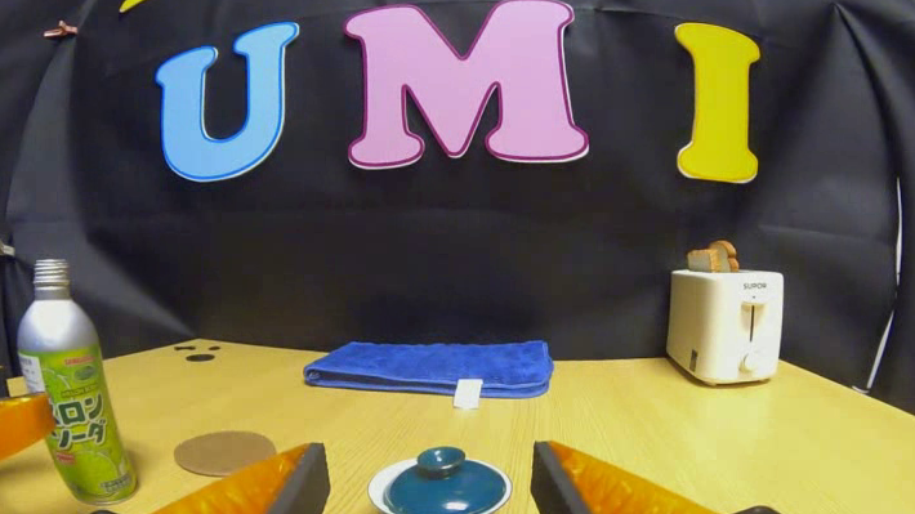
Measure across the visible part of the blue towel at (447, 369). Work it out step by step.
Actual size ≈ 37.1 cm
Edge pixels: (304, 372), (552, 368)
Size in the image = √((552 − 304)² + (372 − 368)²) = 248 px
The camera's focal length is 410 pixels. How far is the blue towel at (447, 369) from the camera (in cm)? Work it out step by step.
Distance = focal length × actual size / size in the image = 410 × 37.1 / 248 = 61.3 cm
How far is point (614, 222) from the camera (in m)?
0.624
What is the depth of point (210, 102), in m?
0.668
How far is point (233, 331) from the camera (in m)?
0.814
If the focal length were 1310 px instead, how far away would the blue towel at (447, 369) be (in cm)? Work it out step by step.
Distance = focal length × actual size / size in the image = 1310 × 37.1 / 248 = 196.0 cm
